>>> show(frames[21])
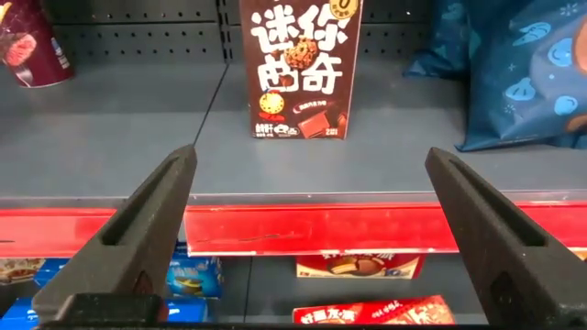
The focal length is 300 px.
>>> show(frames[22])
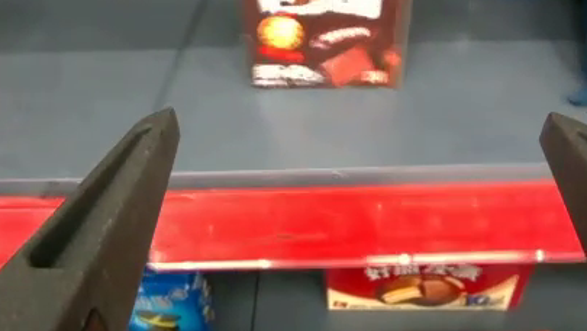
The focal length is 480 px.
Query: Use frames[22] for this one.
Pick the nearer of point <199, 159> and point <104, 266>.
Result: point <104, 266>
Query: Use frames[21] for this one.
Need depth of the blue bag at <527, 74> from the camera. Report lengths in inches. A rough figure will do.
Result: roughly 9 in
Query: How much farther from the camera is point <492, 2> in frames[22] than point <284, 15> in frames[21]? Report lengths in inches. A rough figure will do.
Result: 5 in
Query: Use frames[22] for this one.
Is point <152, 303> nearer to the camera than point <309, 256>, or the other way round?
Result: point <309, 256>
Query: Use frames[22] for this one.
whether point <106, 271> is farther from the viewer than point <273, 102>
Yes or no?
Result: no
